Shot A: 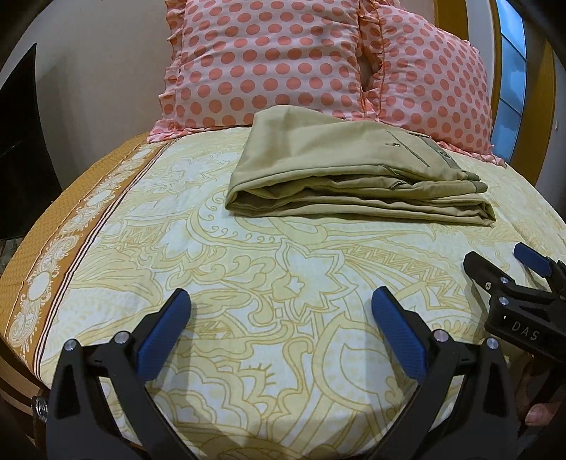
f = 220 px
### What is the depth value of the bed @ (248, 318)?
10.1 cm from the camera.

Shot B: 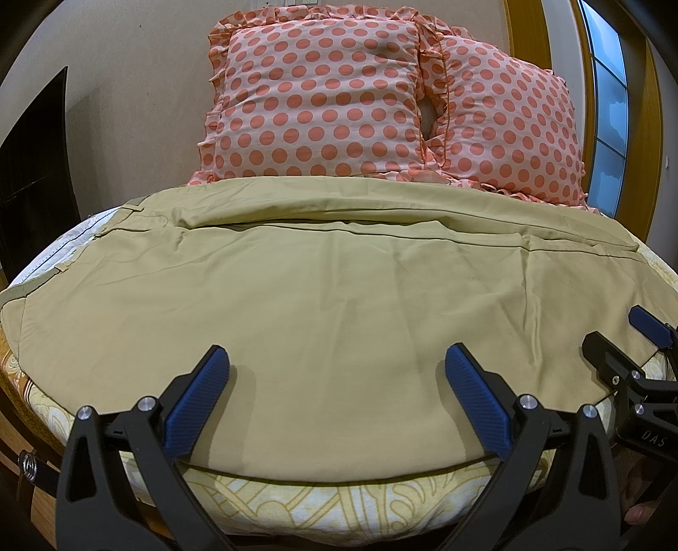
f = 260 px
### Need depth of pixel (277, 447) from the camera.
Its depth is about 7.9 cm.

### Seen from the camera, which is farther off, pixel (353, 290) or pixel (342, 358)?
Pixel (353, 290) lies farther out.

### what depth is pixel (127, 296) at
I'd estimate 14.7 cm.

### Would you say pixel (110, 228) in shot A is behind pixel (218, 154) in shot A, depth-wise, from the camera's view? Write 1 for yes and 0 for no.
0

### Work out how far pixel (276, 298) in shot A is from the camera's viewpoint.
About 11.1 cm from the camera.

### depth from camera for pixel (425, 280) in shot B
Maybe 16.5 cm.

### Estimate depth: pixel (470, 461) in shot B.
The camera is 7.1 cm from pixel (470, 461) in shot B.

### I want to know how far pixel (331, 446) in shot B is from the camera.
About 8.0 cm from the camera.

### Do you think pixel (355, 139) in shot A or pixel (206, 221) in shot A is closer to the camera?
Pixel (206, 221) in shot A sits closer.

